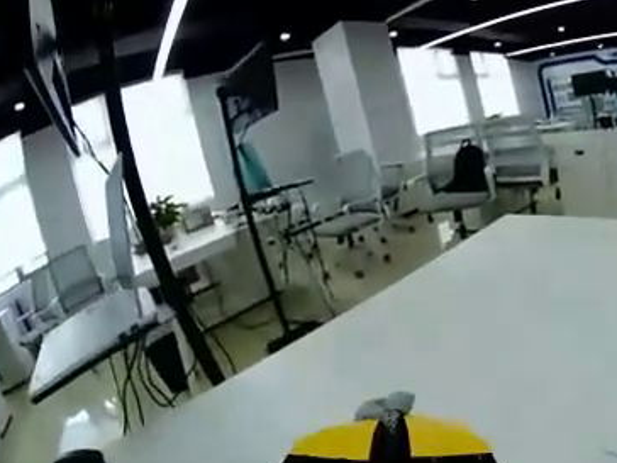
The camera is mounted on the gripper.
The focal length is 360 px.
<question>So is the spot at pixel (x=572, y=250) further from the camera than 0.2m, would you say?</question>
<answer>Yes</answer>
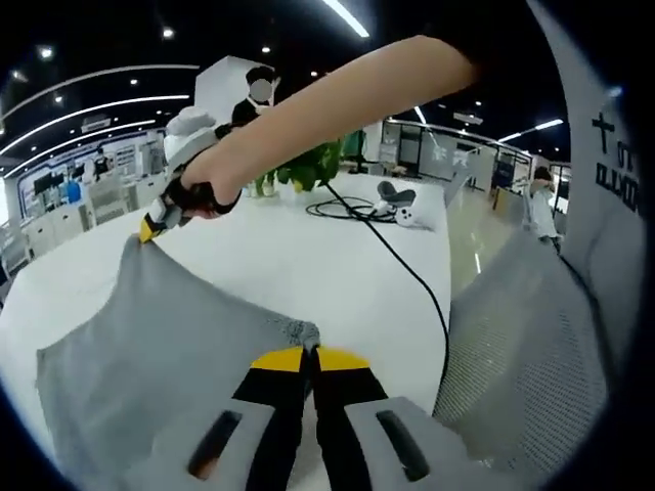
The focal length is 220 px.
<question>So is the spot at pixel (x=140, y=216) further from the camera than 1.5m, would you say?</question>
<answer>No</answer>
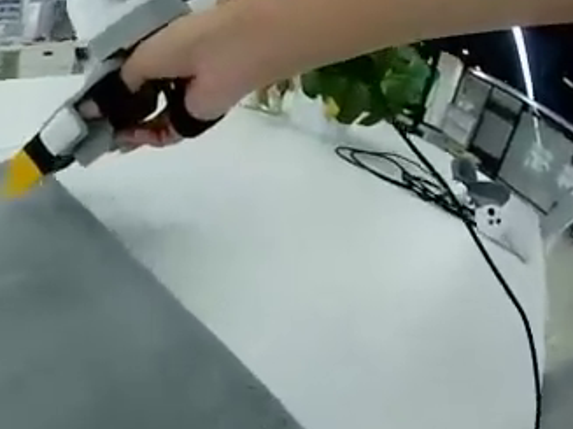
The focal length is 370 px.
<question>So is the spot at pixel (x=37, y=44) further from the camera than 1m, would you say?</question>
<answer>Yes</answer>
